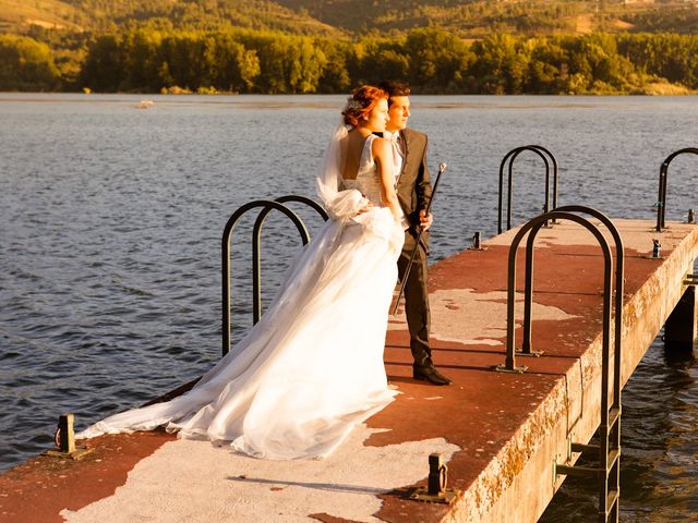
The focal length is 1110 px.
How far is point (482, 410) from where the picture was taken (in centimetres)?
746

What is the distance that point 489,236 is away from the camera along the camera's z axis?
27.1m

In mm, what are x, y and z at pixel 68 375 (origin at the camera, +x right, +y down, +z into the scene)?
(-3701, 1502, 14578)

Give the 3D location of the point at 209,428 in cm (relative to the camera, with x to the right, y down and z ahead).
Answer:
(-85, 103, 679)

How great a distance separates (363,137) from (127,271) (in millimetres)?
15304

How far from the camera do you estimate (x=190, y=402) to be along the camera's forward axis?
724 cm

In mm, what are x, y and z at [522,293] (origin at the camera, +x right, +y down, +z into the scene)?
(1787, 331, 11367)

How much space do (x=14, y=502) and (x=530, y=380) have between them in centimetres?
390

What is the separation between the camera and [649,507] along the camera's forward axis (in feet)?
33.8

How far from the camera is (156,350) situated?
15.9 metres

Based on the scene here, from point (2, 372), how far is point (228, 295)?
6.95 meters

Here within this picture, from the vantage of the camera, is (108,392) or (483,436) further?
(108,392)

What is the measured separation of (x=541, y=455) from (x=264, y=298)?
12.3m

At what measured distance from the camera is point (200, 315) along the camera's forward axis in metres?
18.0

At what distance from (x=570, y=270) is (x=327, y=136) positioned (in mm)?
61072

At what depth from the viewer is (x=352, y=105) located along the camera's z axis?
24.7 ft

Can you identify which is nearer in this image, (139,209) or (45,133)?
(139,209)

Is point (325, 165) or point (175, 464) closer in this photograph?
point (175, 464)

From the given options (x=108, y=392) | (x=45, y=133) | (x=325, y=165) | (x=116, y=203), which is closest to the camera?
(x=325, y=165)

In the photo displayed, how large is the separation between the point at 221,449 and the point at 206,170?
41.6m

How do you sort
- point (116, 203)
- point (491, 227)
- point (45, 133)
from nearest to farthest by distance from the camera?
point (491, 227) < point (116, 203) < point (45, 133)

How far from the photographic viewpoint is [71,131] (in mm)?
79875

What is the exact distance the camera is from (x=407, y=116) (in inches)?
309
